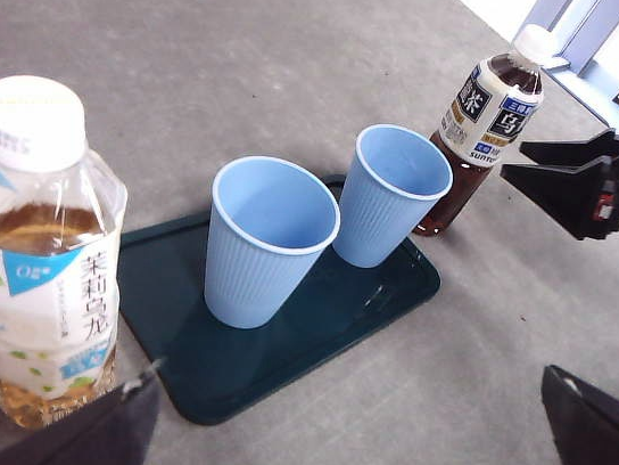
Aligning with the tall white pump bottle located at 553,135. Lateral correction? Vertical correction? This photo doesn't show any tall white pump bottle.
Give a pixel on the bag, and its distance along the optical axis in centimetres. I don't see any bag in this image.
